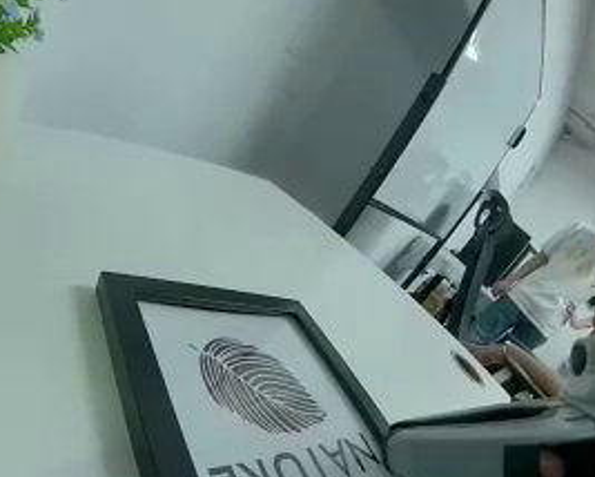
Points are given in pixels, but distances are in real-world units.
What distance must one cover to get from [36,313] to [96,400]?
5.2 cm

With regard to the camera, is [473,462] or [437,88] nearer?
[473,462]

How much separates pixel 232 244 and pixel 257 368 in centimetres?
16.6

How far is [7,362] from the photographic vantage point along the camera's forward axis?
86 mm

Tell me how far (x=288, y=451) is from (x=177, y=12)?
0.699m

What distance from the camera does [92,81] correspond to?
1.670 feet

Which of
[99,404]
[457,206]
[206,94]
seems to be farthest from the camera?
[457,206]

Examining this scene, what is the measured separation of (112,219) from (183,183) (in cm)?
18.5

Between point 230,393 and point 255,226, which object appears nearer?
point 230,393

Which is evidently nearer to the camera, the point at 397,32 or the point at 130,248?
the point at 130,248

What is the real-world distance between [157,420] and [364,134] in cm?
125.8

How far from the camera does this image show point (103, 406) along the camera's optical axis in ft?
0.323

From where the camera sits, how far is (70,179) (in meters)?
0.246

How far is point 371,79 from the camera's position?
3.568 ft

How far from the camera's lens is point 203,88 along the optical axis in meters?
0.695

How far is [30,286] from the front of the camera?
4.86 inches

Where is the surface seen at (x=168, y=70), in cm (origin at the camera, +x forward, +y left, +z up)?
(61.0, 22.6, 33.6)

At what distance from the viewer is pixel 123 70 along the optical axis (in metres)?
0.544

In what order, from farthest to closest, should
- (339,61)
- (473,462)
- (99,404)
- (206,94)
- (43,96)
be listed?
(339,61), (206,94), (43,96), (473,462), (99,404)

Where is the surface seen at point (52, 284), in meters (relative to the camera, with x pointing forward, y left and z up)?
(0.134, 0.118, -0.018)

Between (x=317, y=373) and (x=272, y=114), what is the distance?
0.795 metres

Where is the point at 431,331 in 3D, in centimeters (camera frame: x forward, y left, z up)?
(48.5, -19.6, -12.4)

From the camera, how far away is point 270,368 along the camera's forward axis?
6.81 inches
